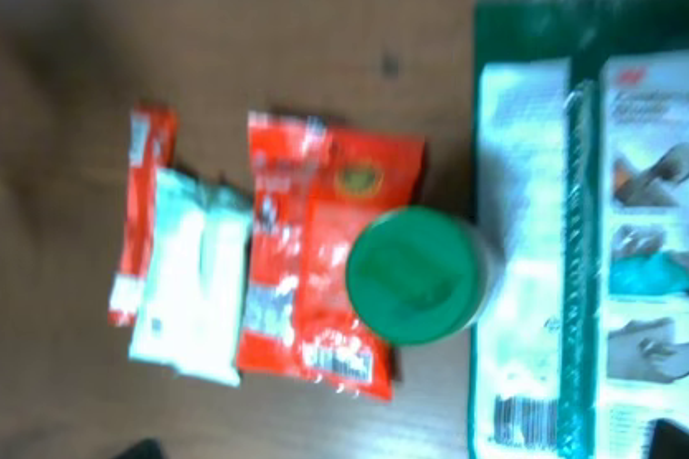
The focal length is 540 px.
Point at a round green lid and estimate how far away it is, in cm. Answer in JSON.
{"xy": [415, 266], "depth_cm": 25.1}
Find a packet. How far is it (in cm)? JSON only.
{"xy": [337, 174], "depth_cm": 32.4}
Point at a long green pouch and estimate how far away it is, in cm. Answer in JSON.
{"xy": [602, 63], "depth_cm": 29.8}
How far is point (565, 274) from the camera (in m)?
0.30
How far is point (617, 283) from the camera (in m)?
0.29
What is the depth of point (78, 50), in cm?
40.1
